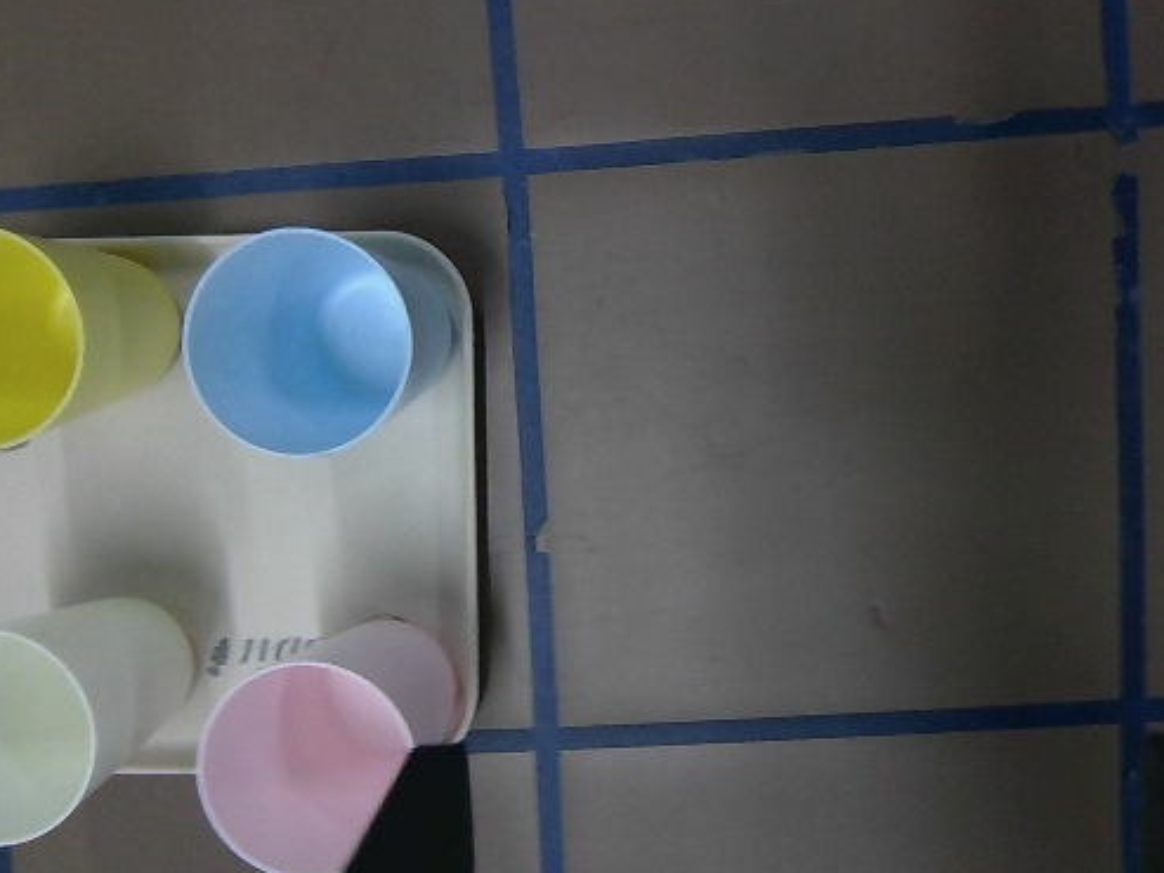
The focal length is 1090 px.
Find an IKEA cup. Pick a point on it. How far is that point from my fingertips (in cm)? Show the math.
Where the fingertips would meet: at (797, 762), depth: about 16.0 cm
IKEA cup: at (62, 694), depth: about 39.1 cm
Ahead = object depth - fingertip depth = 39.1 - 16.0 = 23.1 cm
Right of the fingertips: about -24.5 cm
Down from the fingertips: about 5.9 cm
Total distance = sqrt(ahead^2 + right^2 + down^2) = sqrt(23.1^2 + (-24.5)^2 + 5.9^2) = 34.2 cm
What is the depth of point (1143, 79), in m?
0.427
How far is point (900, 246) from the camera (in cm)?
43.6
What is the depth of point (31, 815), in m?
0.382
